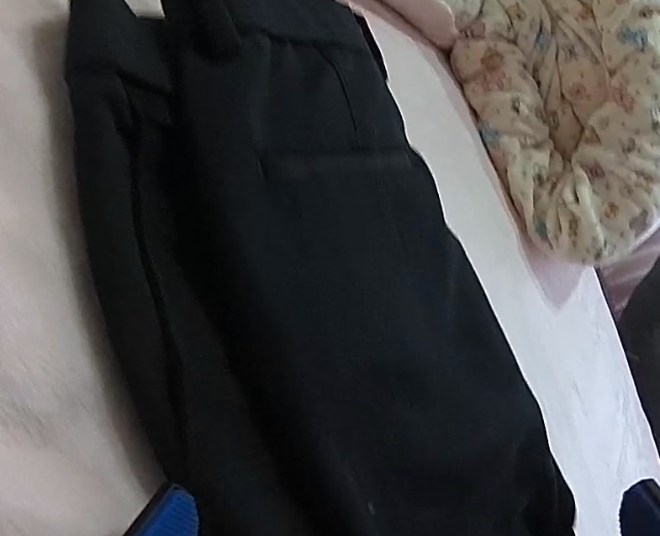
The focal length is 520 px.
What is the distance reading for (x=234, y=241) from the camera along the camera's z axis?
147 millimetres

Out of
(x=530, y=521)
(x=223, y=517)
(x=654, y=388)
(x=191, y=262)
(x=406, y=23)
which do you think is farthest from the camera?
(x=654, y=388)

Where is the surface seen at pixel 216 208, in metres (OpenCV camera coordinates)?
(-0.033, -0.018, 0.148)

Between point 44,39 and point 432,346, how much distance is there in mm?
191

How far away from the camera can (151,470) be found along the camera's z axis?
0.119 metres

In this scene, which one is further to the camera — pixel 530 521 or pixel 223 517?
pixel 530 521

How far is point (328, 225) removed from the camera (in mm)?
182

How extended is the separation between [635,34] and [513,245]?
1.066 feet

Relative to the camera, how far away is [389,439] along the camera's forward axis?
175 millimetres

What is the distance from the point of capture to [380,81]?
246 millimetres

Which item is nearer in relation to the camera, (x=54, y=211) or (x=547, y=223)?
(x=54, y=211)

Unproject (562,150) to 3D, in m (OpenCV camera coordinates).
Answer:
(0.296, -0.162, 0.622)

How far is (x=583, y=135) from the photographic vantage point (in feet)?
1.950

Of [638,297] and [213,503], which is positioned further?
[638,297]

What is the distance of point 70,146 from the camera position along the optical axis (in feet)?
0.454

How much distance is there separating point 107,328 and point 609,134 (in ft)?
2.036

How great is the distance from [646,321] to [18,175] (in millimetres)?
1668

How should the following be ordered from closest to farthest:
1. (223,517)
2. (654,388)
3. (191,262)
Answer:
1. (223,517)
2. (191,262)
3. (654,388)

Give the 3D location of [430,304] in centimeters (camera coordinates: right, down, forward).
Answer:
(4.3, 1.6, 22.1)

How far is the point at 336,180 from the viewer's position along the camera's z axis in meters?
0.195

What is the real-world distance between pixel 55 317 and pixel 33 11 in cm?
10.8

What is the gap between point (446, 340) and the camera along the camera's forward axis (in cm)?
22.5
